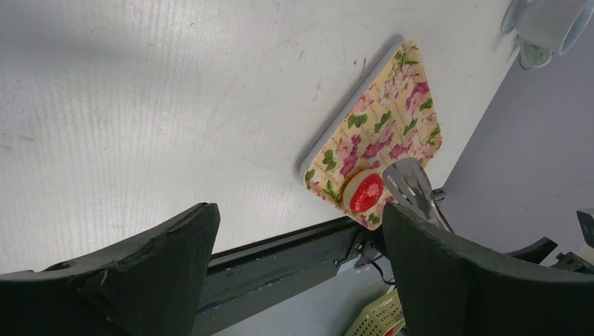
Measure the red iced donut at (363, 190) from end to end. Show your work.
Actual size ≈ 6.5 cm
Opposite edges: (348, 207), (379, 175)
Size in pixels = sqrt((379 - 348)^2 + (207 - 175)^2) = 45 px
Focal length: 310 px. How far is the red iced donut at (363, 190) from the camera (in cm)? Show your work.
Depth = focal length * actual size / size in pixels = 310 * 6.5 / 45 = 44.8 cm
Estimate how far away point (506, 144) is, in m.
0.707
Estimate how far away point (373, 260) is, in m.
0.656
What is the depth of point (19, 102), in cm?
17.0
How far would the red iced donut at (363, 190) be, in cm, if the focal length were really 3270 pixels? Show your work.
Depth = focal length * actual size / size in pixels = 3270 * 6.5 / 45 = 472.3 cm
